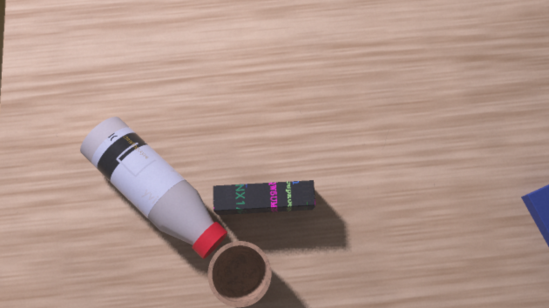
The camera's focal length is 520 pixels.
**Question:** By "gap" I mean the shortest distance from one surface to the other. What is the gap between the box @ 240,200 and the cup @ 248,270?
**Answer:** 2.6 centimetres

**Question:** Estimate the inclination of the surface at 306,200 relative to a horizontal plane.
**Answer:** 1°

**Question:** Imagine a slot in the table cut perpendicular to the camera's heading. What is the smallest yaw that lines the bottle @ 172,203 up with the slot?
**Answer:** 42°

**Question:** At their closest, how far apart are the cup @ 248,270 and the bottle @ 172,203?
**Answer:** 0.6 centimetres

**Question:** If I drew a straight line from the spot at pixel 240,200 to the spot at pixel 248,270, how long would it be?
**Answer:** 6.5 centimetres

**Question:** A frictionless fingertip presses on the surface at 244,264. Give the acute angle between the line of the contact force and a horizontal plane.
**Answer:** 90°

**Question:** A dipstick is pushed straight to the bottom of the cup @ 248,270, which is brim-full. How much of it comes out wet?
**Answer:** 3.7 centimetres

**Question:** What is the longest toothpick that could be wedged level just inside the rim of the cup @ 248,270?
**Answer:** 4.4 centimetres

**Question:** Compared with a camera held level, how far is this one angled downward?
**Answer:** 78°

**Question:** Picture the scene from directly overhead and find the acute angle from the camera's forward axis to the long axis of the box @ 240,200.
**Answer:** 89°

